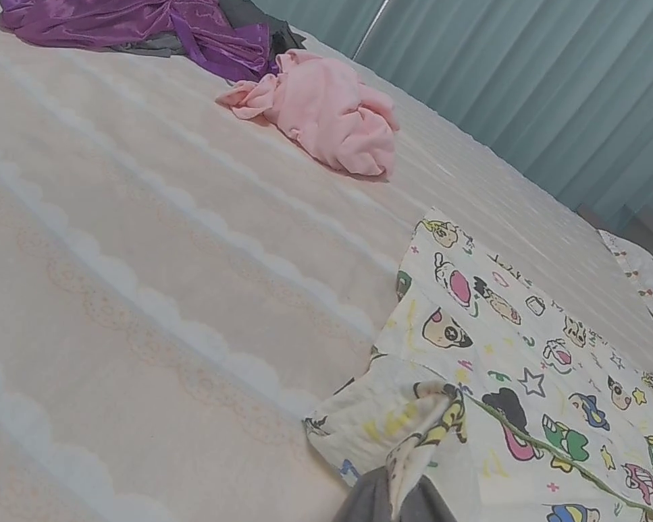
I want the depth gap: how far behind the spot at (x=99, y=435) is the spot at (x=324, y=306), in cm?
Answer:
Depth difference is 10.2 cm.
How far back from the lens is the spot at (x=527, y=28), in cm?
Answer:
About 115.5 cm.
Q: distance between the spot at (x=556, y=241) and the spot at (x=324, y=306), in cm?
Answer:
65.4 cm
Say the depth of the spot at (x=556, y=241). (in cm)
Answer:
Looks like 64.4 cm.
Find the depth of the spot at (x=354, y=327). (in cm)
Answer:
21.1 cm or so.
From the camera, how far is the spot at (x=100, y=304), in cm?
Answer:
I'd say 15.2 cm.
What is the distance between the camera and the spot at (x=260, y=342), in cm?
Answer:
About 17.5 cm.
